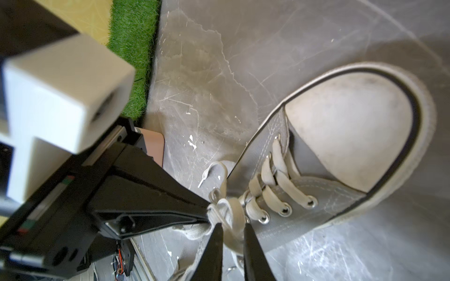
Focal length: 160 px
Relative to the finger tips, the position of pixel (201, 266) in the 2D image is lower.
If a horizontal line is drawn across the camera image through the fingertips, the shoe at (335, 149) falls above it.
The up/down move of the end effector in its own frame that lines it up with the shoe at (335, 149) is 4 centimeters up.
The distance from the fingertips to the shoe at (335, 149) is 8 centimeters.
